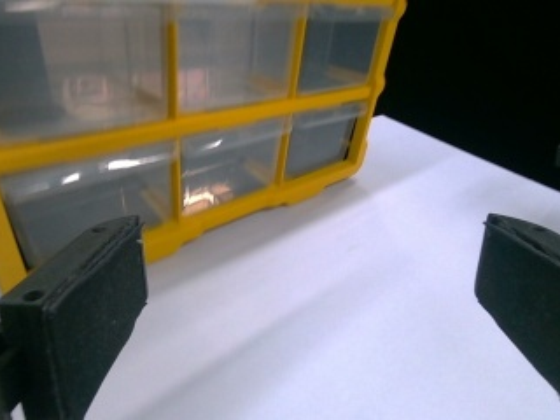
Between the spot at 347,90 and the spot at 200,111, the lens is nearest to the spot at 200,111.
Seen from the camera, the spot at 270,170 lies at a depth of 0.394 metres.
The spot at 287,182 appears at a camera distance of 0.417 metres.
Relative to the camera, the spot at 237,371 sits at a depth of 0.253 metres.
